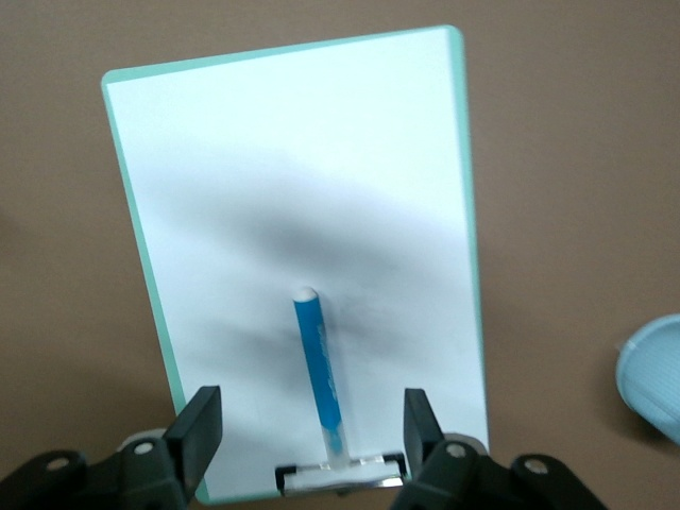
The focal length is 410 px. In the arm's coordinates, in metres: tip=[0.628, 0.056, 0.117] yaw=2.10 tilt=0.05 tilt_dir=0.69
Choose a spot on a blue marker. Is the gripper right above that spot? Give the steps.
Blue marker: at (308, 307)
Going straight down, the gripper lands at: (323, 319)
Error right in the image: about -0.009 m
Error up in the image: about 0.010 m
Image right, in the arm's axes = (cos(yaw), sin(yaw)) = (cos(2.10), sin(2.10)) = (-0.505, 0.863)
Image up, in the arm's axes = (-sin(yaw), cos(yaw)) = (-0.863, -0.505)
Move = error right * image right + error up * image up = -0.009 * (-0.505, 0.863) + 0.010 * (-0.863, -0.505) = (-0.004, -0.013) m
Goal = tip + move = (0.628, 0.056) + (-0.004, -0.013) = (0.624, 0.043) m
Length of the move = sqrt((-0.004)^2 + (-0.013)^2) = 0.014 m
Lined up (within 0.02 m)? 0.014 < 0.02, so yes
